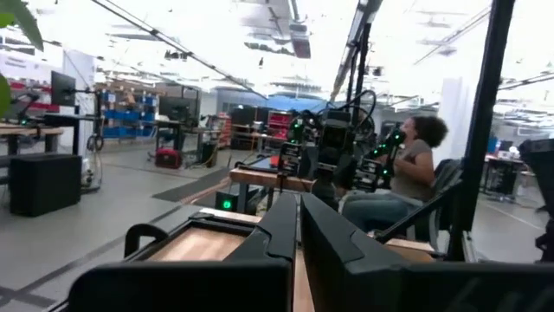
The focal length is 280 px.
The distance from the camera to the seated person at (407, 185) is 1.86 m.
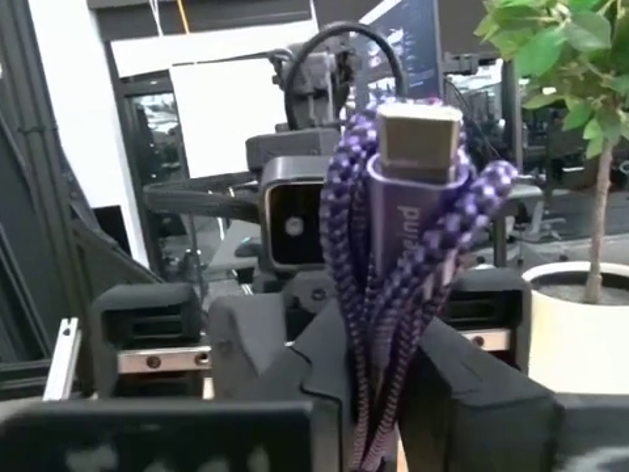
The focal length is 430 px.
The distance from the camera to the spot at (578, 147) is 1.97 m.
